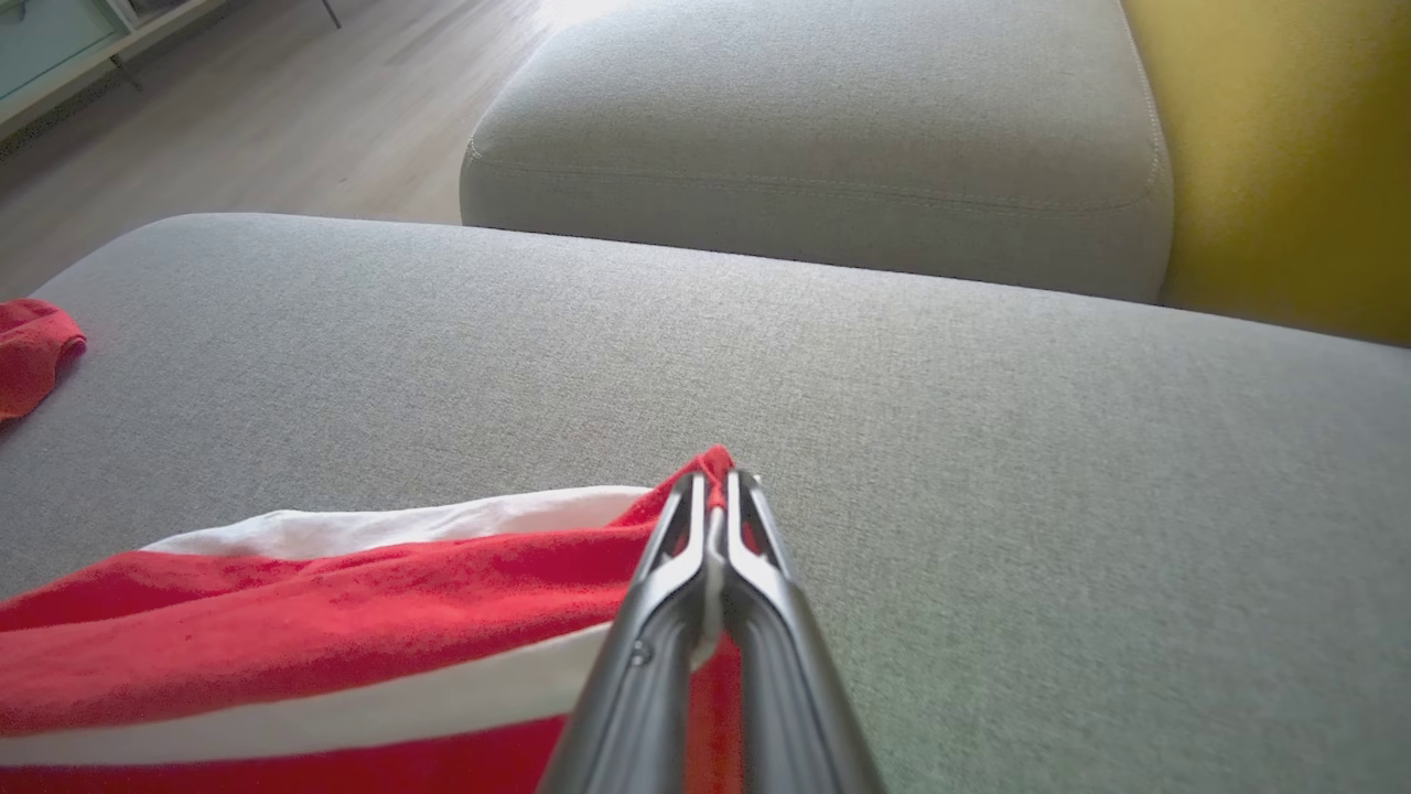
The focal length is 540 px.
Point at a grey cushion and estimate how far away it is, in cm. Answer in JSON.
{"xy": [816, 142], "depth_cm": 37.3}
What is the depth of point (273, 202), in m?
1.107
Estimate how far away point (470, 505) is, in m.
0.173
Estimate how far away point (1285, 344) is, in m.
0.220
